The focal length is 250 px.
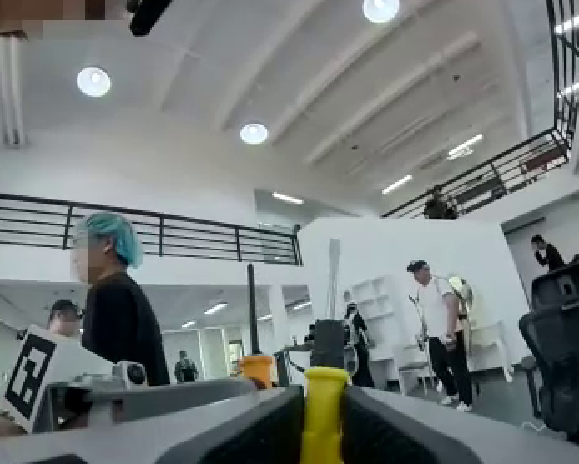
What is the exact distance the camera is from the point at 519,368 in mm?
2203

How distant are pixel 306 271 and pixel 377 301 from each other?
73.08 inches

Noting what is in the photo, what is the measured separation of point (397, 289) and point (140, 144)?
221.19 inches

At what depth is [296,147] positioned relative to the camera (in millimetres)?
7082

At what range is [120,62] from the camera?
12.984ft

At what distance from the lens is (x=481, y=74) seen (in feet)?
15.881

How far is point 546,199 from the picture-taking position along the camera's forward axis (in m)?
3.296

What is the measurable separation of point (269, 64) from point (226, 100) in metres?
1.242

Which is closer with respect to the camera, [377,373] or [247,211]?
[377,373]

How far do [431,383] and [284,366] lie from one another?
2.362m

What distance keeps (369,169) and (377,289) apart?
16.126 feet

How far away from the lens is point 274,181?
6501 mm

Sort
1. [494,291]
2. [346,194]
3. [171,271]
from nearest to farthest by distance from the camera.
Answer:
[494,291] < [171,271] < [346,194]

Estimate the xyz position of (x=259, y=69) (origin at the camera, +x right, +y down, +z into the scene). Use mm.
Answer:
(-662, -3292, 4754)

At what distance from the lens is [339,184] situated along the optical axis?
315.18 inches

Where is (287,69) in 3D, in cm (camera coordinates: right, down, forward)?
(-10.7, -357.0, 513.8)

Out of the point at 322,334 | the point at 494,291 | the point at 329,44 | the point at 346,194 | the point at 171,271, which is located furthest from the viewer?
the point at 346,194

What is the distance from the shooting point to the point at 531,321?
2.619ft

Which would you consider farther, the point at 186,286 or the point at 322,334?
the point at 186,286

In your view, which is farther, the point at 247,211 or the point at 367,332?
the point at 247,211

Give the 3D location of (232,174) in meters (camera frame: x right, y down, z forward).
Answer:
(-1.317, -1.338, 5.829)

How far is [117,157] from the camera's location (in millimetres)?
4386

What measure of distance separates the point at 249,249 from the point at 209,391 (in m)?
5.201
